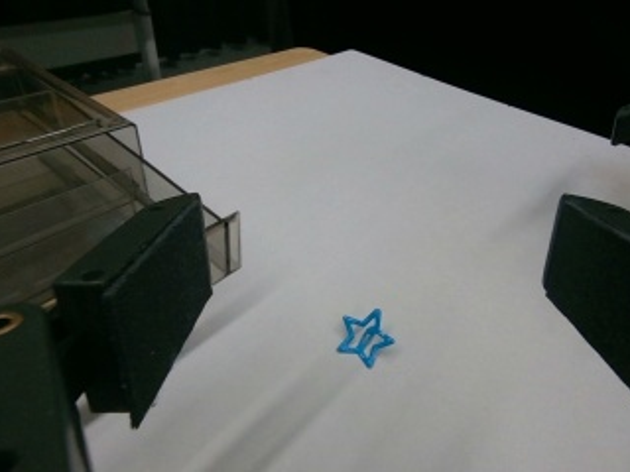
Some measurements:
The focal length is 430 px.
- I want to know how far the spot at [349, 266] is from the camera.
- about 28.3 centimetres
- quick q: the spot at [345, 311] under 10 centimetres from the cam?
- no
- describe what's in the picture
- Two dark gripper jaws frame a small blue star-shaped clip on a white surface, with a clear smoky plastic drawer unit at the left.
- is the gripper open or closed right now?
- The gripper is open, with its two jaws wide apart.
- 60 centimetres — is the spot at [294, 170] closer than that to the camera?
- yes
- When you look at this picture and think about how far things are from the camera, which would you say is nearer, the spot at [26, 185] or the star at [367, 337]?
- the spot at [26, 185]
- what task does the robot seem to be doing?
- Probably picking up the blue star-shaped clip.
